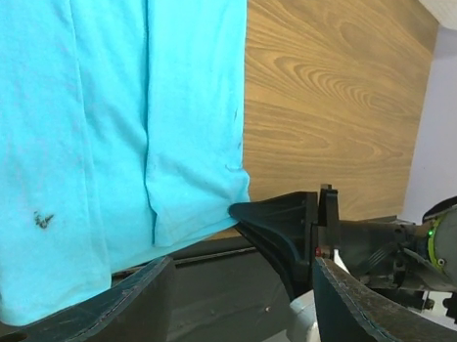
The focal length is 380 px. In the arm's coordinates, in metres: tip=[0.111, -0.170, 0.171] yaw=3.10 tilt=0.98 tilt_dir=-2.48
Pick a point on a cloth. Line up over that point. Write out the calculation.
Cloth: at (94, 97)
Going straight down, the gripper lands at: (60, 198)
Error right in the picture: about 0.032 m
Error up in the picture: about 0.063 m
Picture right, in the arm's axes = (cos(yaw), sin(yaw)) = (cos(3.10), sin(3.10)) = (-0.999, 0.042)
Picture up, in the arm's axes = (-sin(yaw), cos(yaw)) = (-0.042, -0.999)
Move = error right * picture right + error up * picture up = 0.032 * (-0.999, 0.042) + 0.063 * (-0.042, -0.999) = (-0.035, -0.062) m
Goal = tip + move = (0.111, -0.170) + (-0.035, -0.062) = (0.076, -0.232) m
Distance to move = sqrt((-0.035)^2 + (-0.062)^2) = 0.071 m
Lined up before the move (within 0.02 m)? 0.071 >= 0.02, so no
